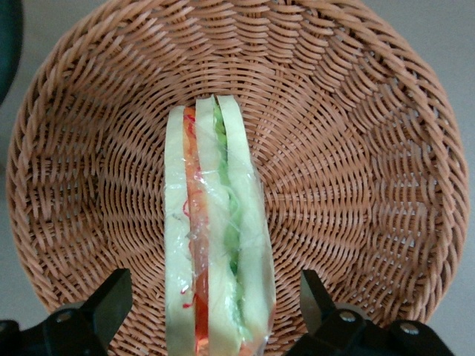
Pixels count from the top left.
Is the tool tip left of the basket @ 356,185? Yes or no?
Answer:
Yes.
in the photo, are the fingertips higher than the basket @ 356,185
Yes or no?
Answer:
No.
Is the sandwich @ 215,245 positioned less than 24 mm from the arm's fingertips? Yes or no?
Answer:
No.
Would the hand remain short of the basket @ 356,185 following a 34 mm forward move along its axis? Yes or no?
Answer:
Yes.
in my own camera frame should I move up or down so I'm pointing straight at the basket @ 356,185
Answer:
Up.
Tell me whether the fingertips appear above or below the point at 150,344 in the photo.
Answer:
Above.
